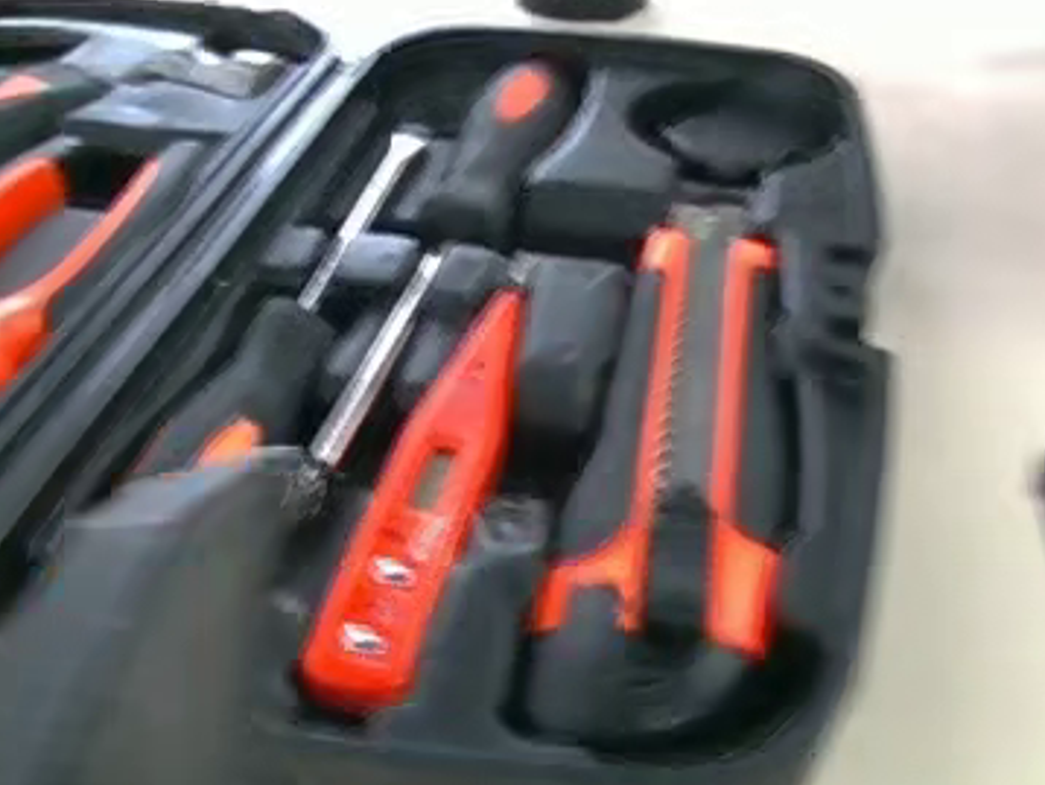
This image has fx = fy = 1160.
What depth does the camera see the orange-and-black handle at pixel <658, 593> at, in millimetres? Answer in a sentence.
In camera coordinates, the orange-and-black handle at pixel <658, 593> has a depth of 183 millimetres.

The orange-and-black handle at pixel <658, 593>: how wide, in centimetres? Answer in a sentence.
The real-world width of the orange-and-black handle at pixel <658, 593> is close to 3.6 centimetres.

